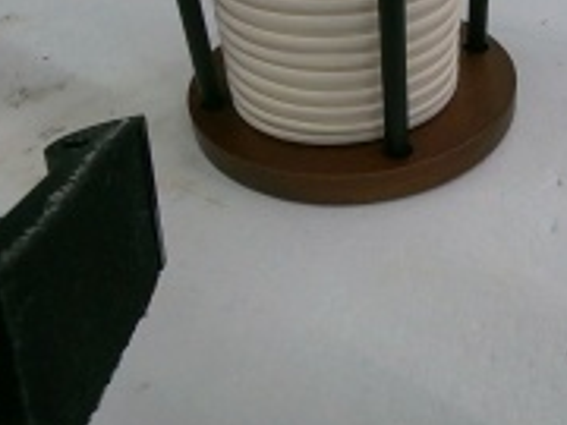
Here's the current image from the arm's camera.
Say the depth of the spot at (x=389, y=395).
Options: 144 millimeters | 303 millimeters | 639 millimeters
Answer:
144 millimeters
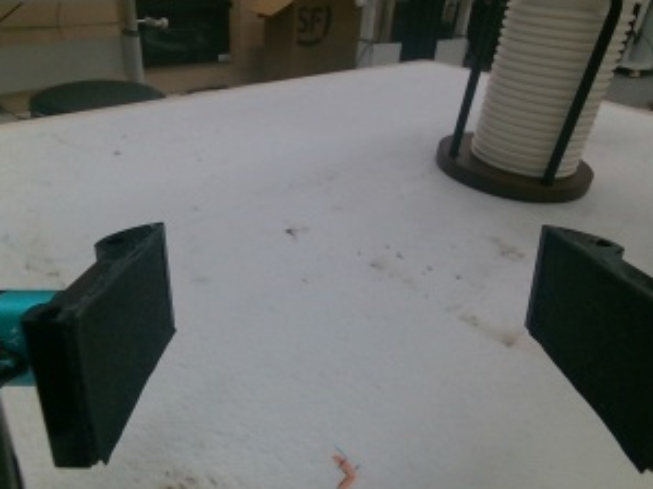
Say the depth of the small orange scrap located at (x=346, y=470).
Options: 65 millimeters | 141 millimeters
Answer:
141 millimeters
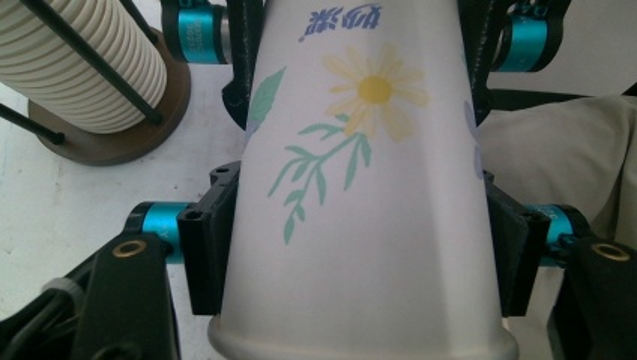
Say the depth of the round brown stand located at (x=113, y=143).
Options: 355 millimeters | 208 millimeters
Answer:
208 millimeters
